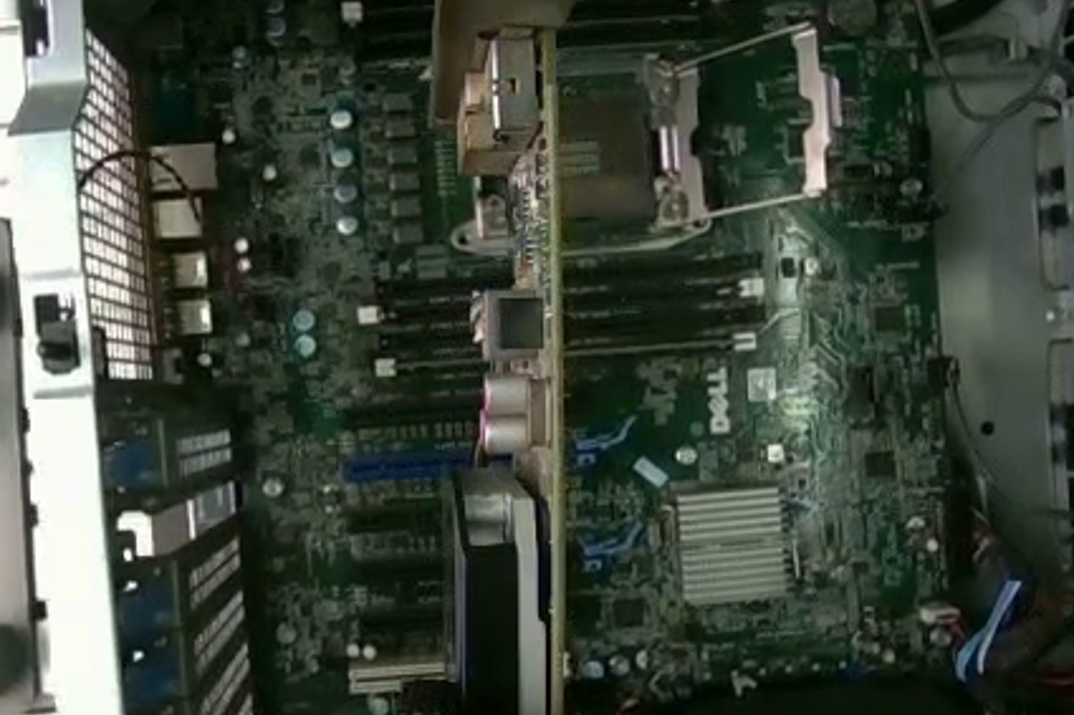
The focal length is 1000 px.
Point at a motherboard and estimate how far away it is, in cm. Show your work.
Position in the image: (734, 246)
Edges: (214, 378), (936, 316)
Span in pixels = √((936 - 214)² + (378 - 316)²) = 725 px
True span ≈ 29.2 cm
Distance = focal length × true span / span in pixels = 1000 × 29.2 / 725 = 40.3 cm
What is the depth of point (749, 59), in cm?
39.8
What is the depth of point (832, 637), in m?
0.403
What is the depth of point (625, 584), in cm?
40.0
